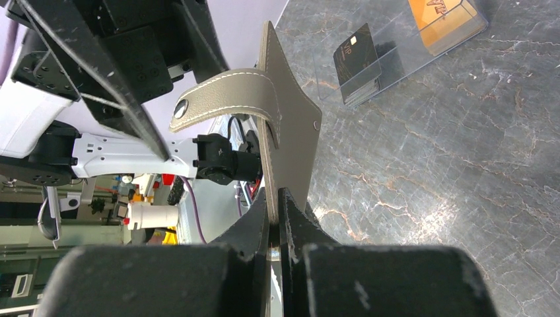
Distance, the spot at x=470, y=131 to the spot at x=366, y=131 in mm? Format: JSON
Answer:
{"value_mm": 136}
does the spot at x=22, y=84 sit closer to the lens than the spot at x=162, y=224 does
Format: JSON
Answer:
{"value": true}
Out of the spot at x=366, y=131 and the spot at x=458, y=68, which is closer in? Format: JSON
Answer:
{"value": "spot at x=458, y=68"}
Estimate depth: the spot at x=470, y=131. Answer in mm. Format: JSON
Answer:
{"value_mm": 298}
